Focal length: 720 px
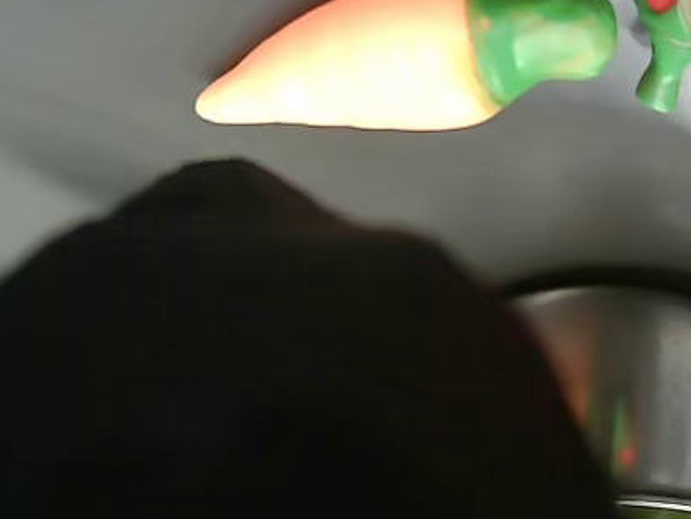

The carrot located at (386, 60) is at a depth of 182 millimetres.
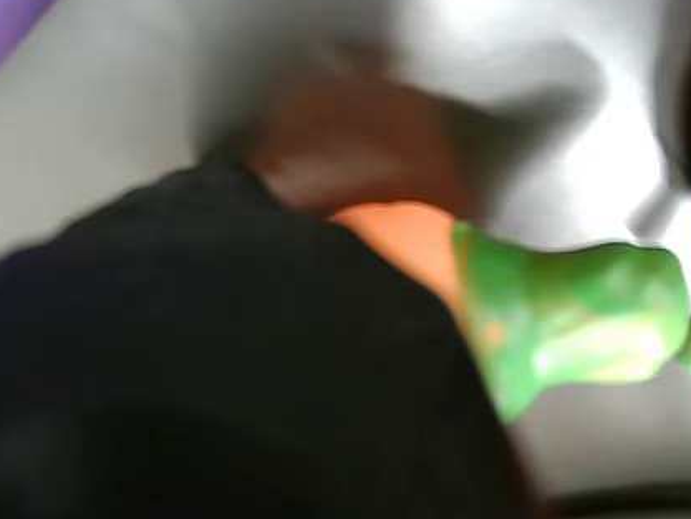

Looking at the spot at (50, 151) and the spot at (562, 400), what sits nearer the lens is the spot at (50, 151).
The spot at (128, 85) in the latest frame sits 102 millimetres from the camera.
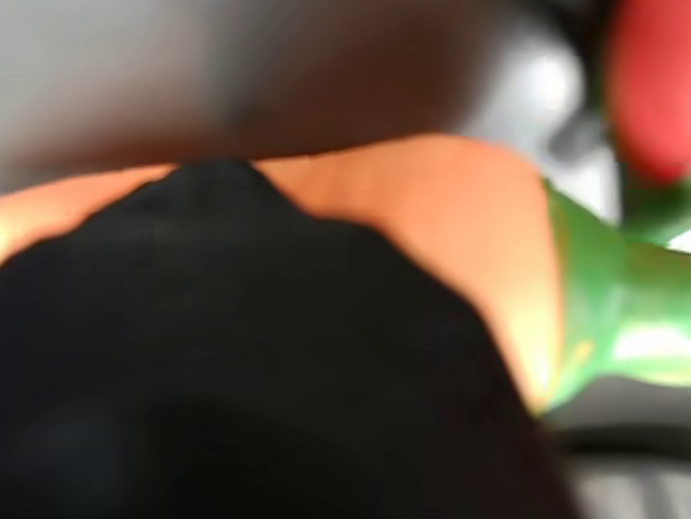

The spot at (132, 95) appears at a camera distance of 119 millimetres.
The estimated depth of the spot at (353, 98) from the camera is 121 millimetres.
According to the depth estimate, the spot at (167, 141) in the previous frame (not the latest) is 109 millimetres from the camera.
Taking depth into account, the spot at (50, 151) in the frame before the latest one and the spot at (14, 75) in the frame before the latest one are 16 millimetres apart.
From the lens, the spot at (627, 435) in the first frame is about 222 millimetres away.
